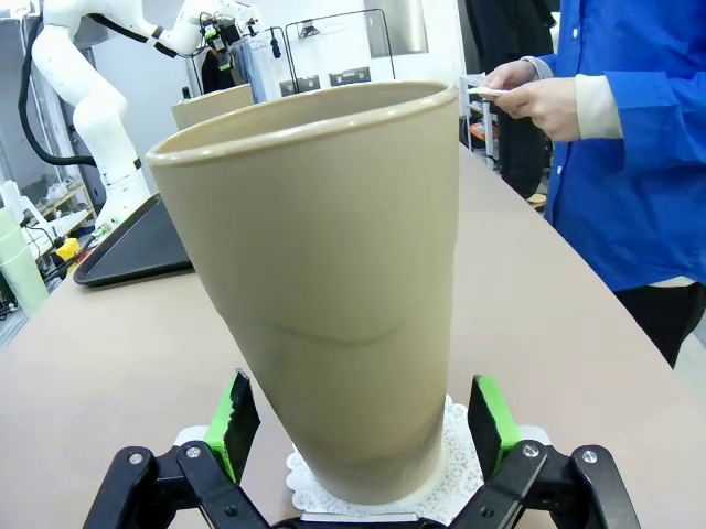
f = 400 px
The camera is separated from the point at (312, 390) by 0.102 m.
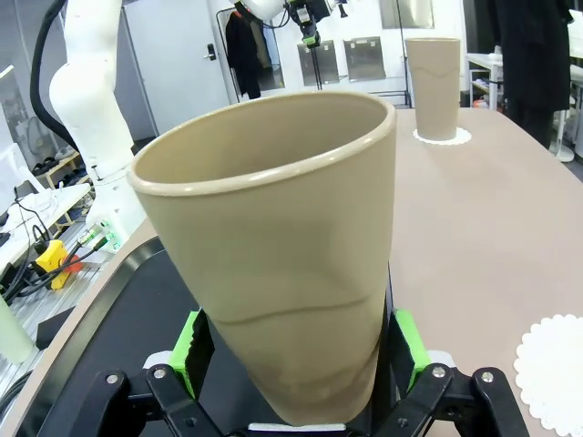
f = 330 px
The camera is separated from the cup at (278, 281) by 0.082 m.
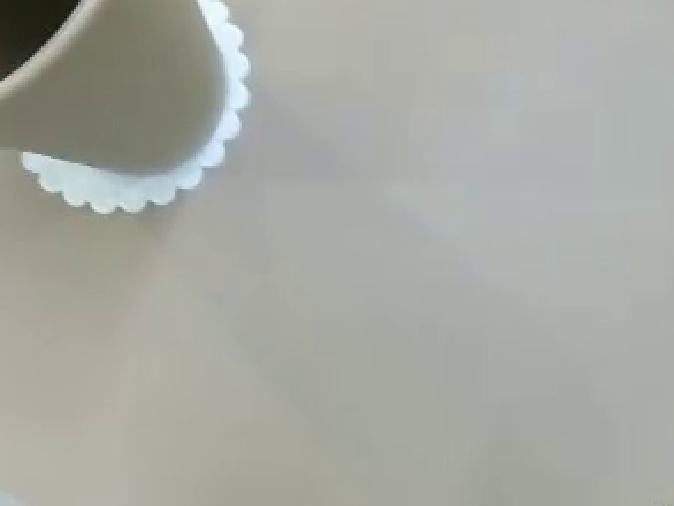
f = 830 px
The camera is separated from the point at (475, 468) by 0.284 m.
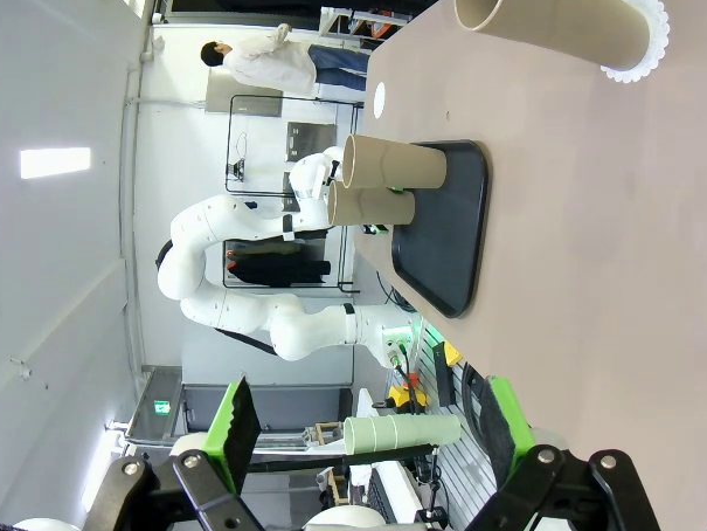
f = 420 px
The camera is separated from the point at (517, 515) by 0.078 m.
